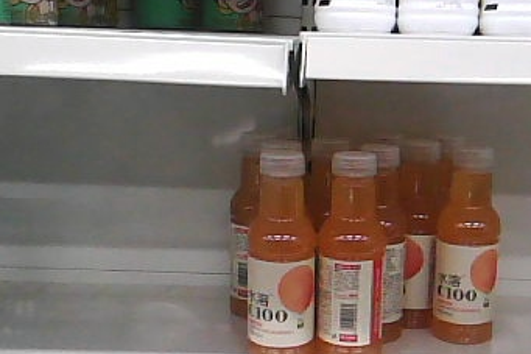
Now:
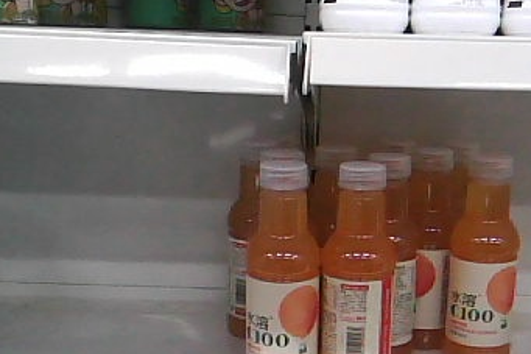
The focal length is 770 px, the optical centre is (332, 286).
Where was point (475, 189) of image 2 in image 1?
[460, 177]
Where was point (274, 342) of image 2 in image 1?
[274, 317]
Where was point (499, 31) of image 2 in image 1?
[477, 32]
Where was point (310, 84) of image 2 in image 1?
[306, 79]
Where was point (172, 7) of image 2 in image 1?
[178, 9]
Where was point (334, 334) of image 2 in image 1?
[328, 310]
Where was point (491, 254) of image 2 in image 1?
[474, 238]
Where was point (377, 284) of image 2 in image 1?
[369, 264]
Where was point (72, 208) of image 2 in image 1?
[83, 198]
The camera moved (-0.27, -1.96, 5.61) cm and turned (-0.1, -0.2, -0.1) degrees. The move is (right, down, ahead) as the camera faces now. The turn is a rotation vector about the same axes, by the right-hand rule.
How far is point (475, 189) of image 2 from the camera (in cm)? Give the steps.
In image 1: (460, 177)
Lens distortion: small
Corrected for the turn = (460, 177) rotated by (0.1, 0.2, 0.1) degrees = (463, 176)
Parallax in y = 176 - 189 = -13 px
Pixels from centre = 176 - 286 = -110 px
Depth = (focal length * move down - pixels from centre * move ahead) / parallax = (770 * (-1.96) - (-110) * 5.61) / (-13) = (-1509.2 - (-617.1)) / (-13) = -892.1 / (-13) = 68.6 cm
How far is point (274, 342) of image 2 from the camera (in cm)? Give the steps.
In image 1: (274, 317)
Lens distortion: small
Corrected for the turn = (274, 317) rotated by (0.1, 0.2, 0.1) degrees = (277, 316)
Parallax in y = 316 - 342 = -26 px
Pixels from centre = 316 - 286 = 30 px
Depth = (focal length * move down - pixels from centre * move ahead) / parallax = (770 * (-1.96) - 30 * 5.61) / (-26) = (-1509.2 - 168.3) / (-26) = -1677.5 / (-26) = 64.5 cm
